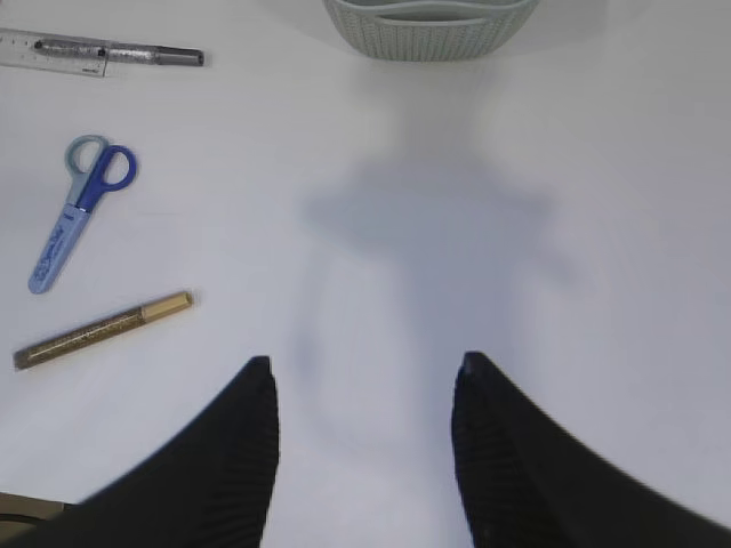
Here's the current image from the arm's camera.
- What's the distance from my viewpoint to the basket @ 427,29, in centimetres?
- Close to 35 cm.
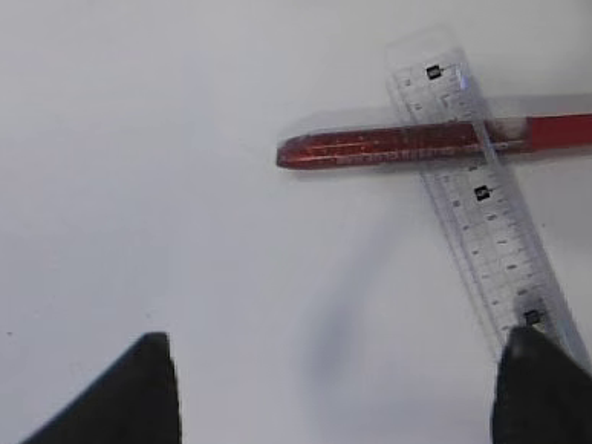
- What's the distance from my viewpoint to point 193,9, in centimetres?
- Close to 31 cm.
